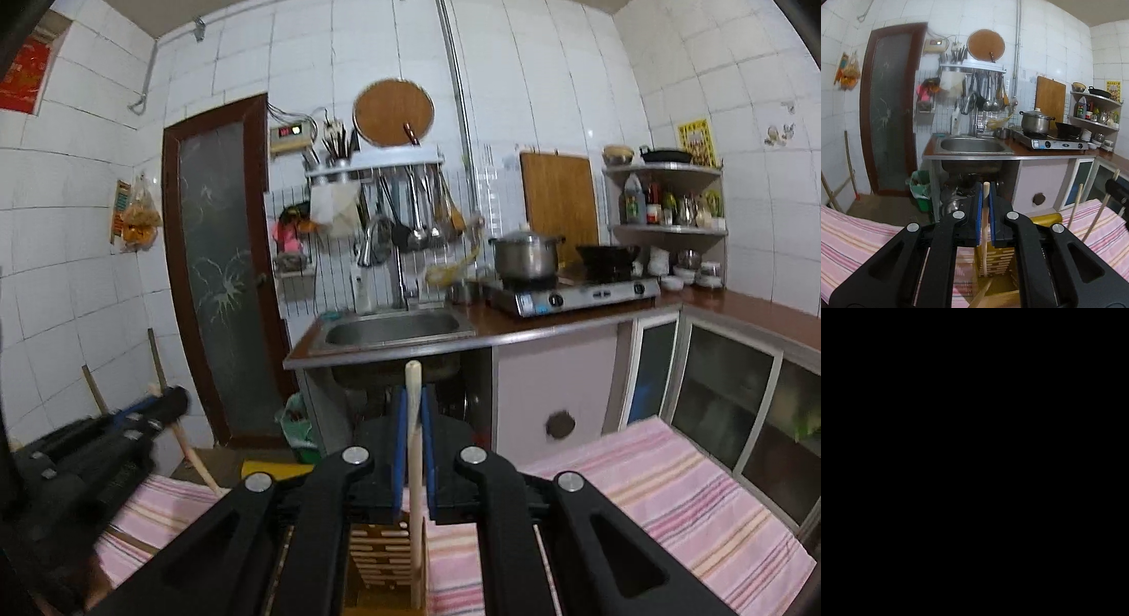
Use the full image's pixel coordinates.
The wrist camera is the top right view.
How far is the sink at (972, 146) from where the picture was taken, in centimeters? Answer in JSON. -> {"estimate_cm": 103.4}
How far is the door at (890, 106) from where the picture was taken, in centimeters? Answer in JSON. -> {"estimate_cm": 119.4}
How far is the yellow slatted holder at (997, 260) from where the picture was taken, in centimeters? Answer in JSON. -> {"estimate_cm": 17.9}
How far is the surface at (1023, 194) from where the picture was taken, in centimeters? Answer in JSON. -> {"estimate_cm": 108.5}
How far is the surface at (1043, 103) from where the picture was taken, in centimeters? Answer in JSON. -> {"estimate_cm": 138.8}
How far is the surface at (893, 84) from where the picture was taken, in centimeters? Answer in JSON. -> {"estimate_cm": 112.0}
